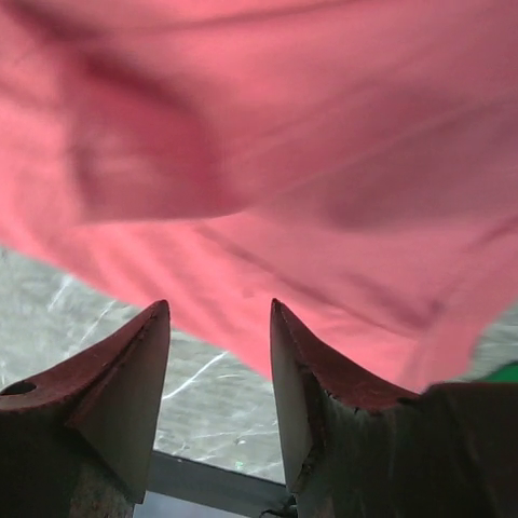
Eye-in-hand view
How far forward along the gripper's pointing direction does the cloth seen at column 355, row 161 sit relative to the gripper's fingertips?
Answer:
5.0 cm in the pointing direction.
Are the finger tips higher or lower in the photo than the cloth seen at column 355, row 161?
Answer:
The finger tips are lower in the photo.
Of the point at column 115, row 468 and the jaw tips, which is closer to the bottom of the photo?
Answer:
The point at column 115, row 468 is closer to the bottom edge than the jaw tips.
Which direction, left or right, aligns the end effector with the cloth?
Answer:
I'm going with right.
